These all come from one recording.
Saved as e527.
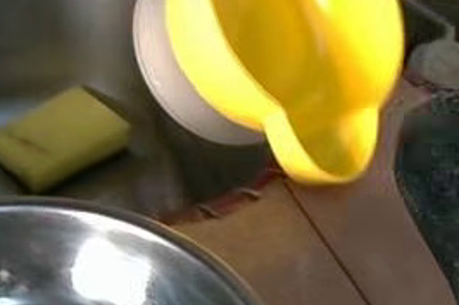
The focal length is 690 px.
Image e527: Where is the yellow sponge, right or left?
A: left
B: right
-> A
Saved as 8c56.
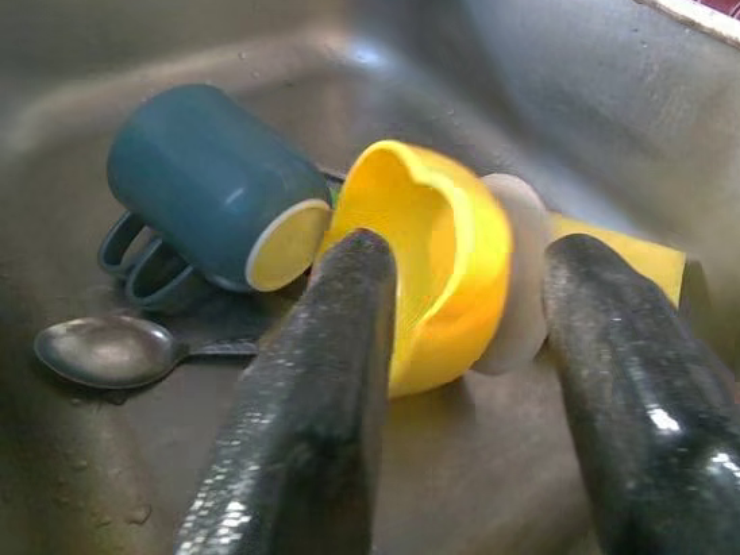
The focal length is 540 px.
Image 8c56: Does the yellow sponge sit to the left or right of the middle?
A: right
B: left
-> A
